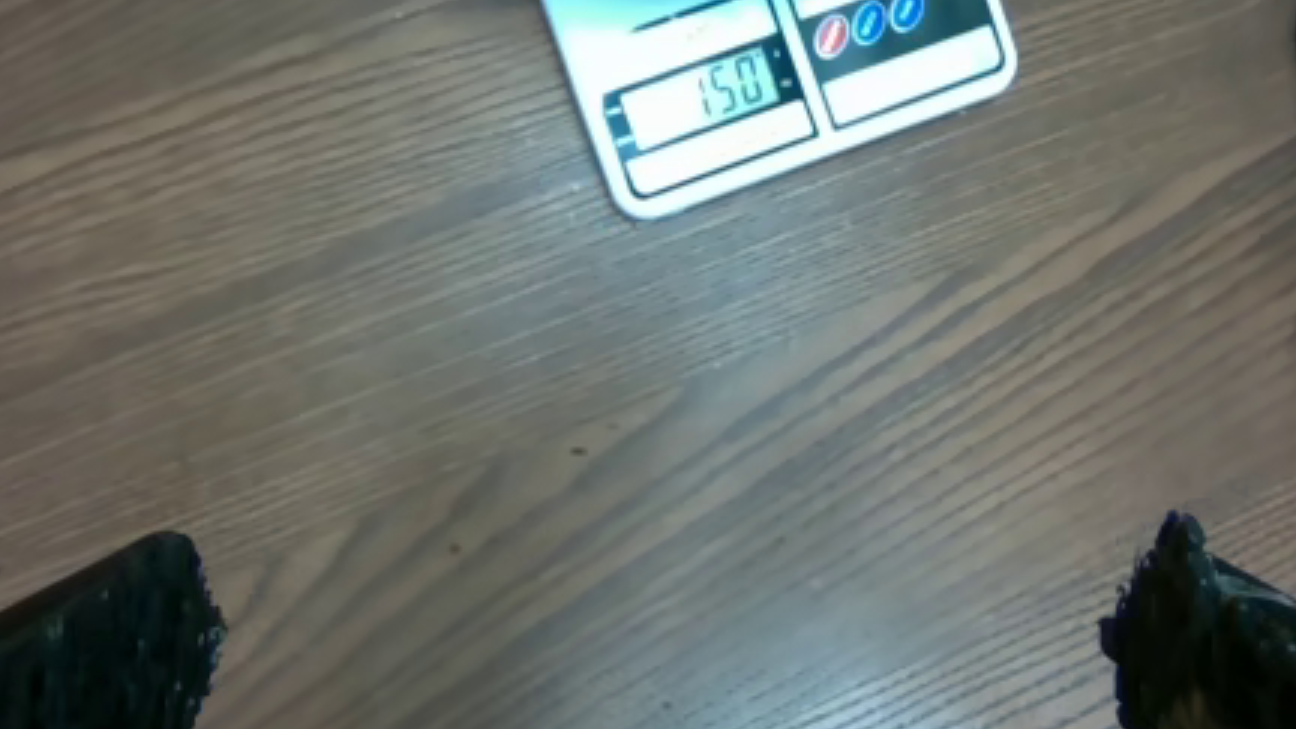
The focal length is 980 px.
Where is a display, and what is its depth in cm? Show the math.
Position in the image: (721, 91)
Edges: (632, 122), (773, 72)
Size in pixels = √((773 − 632)² + (122 − 72)²) = 150 px
Actual size ≈ 5.2 cm
Distance = focal length × actual size / size in pixels = 980 × 5.2 / 150 = 34.0 cm
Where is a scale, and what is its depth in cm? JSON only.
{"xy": [766, 46], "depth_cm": 33.6}
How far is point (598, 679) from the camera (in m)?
0.33
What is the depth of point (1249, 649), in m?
0.08
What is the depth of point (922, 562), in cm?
34.3
